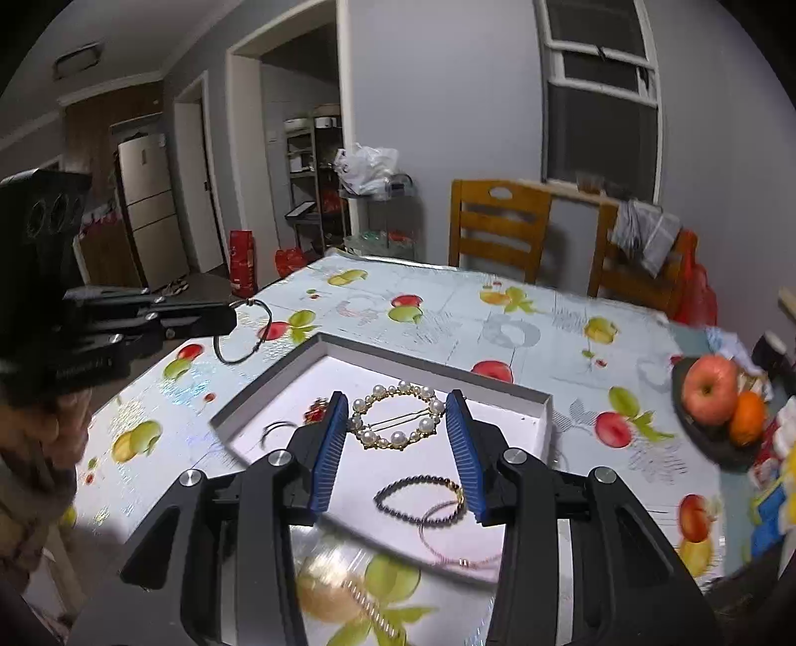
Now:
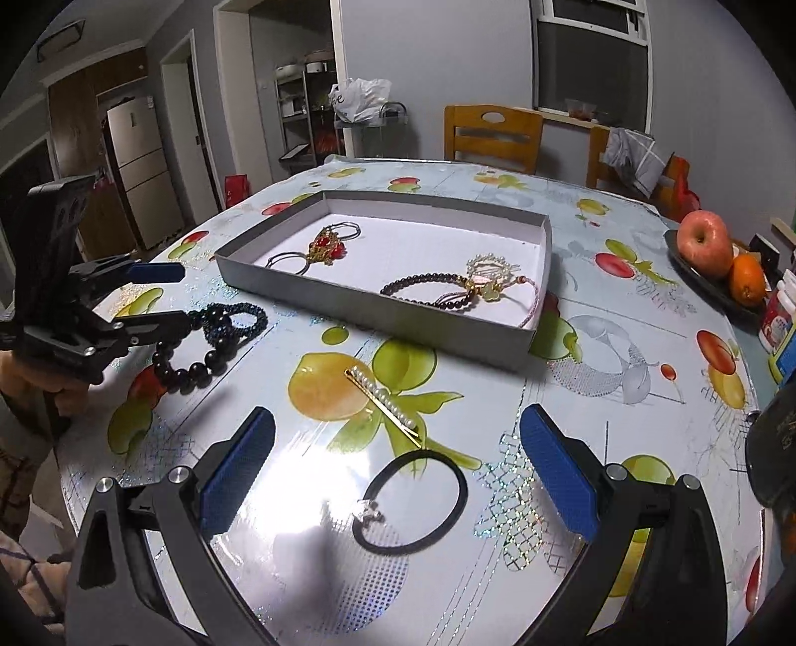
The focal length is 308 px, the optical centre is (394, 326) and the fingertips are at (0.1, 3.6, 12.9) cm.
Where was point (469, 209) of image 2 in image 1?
[471, 381]
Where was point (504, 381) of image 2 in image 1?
[476, 596]
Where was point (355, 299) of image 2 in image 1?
[348, 529]
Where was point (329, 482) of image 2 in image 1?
out of view
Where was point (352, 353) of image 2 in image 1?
[348, 564]
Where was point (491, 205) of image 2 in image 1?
[494, 371]
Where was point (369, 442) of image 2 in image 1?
[361, 641]
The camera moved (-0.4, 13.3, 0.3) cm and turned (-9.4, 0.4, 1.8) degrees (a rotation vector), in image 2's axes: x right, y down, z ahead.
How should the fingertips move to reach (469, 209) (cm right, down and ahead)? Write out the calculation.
In image 1: (471, 381)
Lens distortion: too large to triangulate
Depth by eye ≈ 31.6 cm
Right of the camera ≈ 8.3 cm
Down from the camera ≈ -12.9 cm
From the fingertips = (right, down, depth) − fingertips = (8.3, -12.9, 31.6) − (0.1, 3.6, 12.9) = (8.2, -16.5, 18.7) cm
Would the fingertips close on that exact spot? no
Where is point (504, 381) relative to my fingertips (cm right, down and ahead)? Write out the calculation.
In image 1: (476, 596)
Lens distortion: too large to triangulate
Depth by eye ≈ 17.9 cm
Right of the camera ≈ 6.8 cm
Down from the camera ≈ 3.4 cm
From the fingertips = (right, down, depth) − fingertips = (6.8, 3.4, 17.9) − (0.1, 3.6, 12.9) = (6.7, -0.2, 5.0) cm
Would the fingertips close on that exact spot? no
